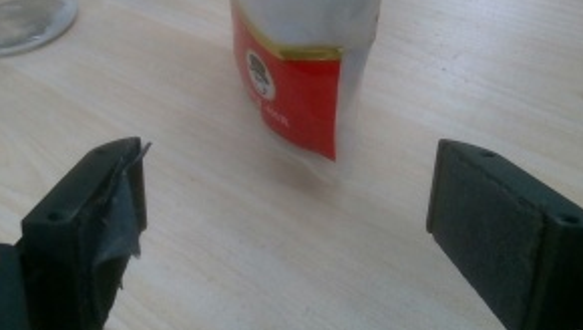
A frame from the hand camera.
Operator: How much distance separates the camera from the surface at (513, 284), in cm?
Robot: Around 7.7 cm.
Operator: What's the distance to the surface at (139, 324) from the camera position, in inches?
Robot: Around 5.9 in.
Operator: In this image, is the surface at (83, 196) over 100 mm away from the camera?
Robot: No.
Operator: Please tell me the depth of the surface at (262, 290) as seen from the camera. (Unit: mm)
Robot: Around 159 mm.
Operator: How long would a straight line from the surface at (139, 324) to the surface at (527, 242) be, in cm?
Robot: Around 12.6 cm.
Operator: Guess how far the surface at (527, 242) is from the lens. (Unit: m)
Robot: Around 0.073 m.
